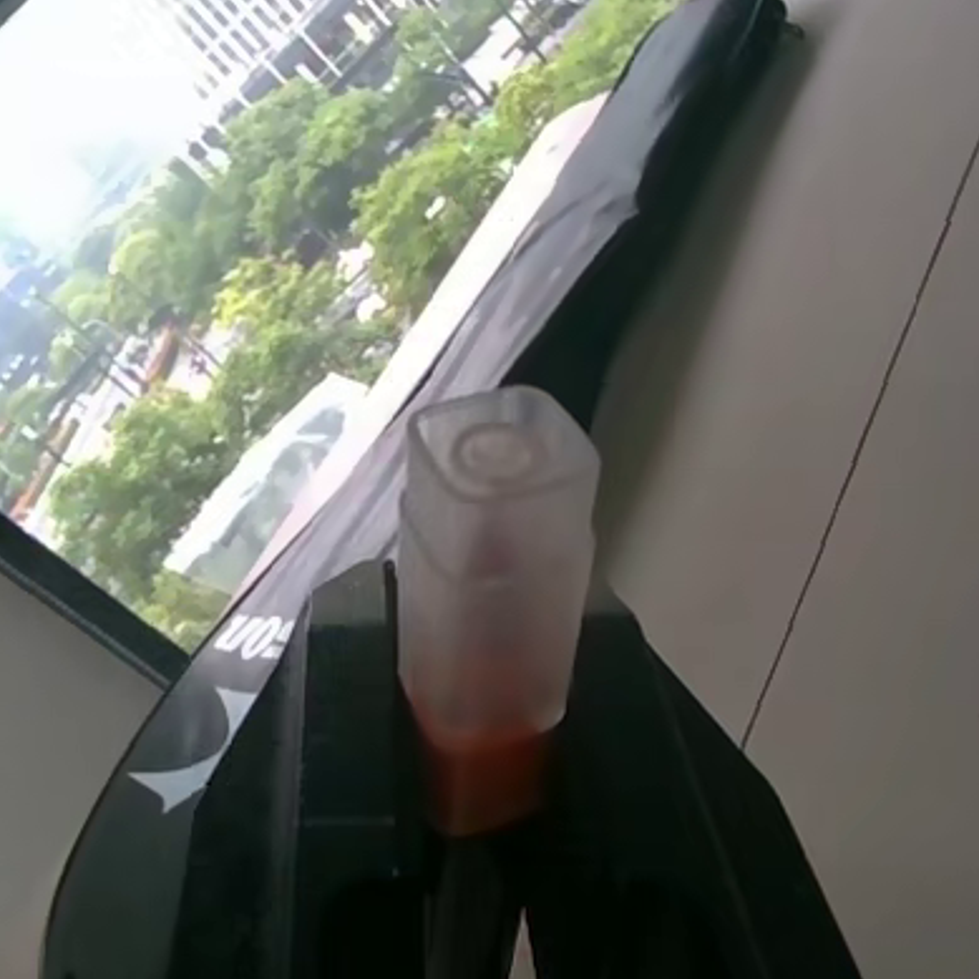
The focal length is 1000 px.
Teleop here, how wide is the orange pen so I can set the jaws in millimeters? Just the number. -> 12
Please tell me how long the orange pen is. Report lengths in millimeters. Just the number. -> 30
